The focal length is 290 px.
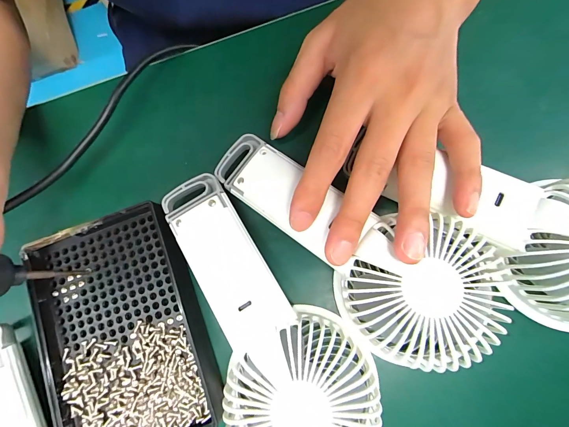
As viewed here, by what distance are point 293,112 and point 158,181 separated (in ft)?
0.366

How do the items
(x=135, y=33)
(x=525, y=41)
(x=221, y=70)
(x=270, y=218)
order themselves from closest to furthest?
(x=270, y=218) < (x=221, y=70) < (x=525, y=41) < (x=135, y=33)

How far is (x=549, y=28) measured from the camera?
0.225m

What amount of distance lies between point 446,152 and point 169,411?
0.710 ft

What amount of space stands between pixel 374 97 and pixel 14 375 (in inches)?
10.28

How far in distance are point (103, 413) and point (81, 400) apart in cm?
1.6

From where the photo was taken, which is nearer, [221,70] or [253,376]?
[253,376]

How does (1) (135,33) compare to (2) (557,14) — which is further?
(1) (135,33)

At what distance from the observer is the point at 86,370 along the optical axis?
0.570 feet

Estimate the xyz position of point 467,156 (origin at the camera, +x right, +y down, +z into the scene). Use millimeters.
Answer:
(96, -30, 151)

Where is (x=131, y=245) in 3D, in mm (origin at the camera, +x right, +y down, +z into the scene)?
(-100, 21, 188)

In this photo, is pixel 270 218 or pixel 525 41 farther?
pixel 525 41

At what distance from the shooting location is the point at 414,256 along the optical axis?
0.135 m

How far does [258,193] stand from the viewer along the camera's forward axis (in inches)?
6.83

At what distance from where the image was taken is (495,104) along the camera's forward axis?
252 mm

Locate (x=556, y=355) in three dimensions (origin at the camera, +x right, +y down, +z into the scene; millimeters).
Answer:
(170, 89, 180)

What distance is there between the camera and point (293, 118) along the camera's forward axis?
7.05 inches

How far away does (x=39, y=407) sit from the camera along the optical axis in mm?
175

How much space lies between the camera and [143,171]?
21.4 cm

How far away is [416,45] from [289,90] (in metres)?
0.073

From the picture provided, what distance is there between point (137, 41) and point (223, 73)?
0.167 meters

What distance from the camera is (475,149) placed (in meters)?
0.152

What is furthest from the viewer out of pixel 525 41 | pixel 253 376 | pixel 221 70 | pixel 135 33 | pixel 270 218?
pixel 135 33
